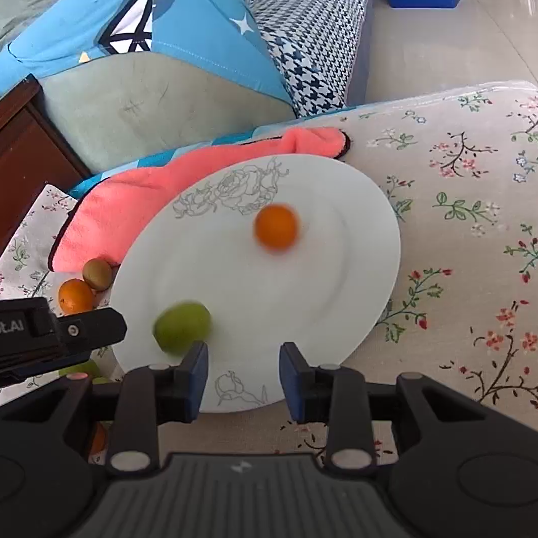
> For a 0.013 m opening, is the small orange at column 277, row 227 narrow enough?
no
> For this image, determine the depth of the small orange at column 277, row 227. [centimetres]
That's 24.1 cm.
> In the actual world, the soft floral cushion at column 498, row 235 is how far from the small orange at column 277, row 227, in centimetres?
Looks like 14.2 cm.
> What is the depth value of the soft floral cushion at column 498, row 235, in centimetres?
Roughly 18.7 cm from the viewpoint.
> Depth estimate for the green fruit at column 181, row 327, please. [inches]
Roughly 8.6 in from the viewpoint.
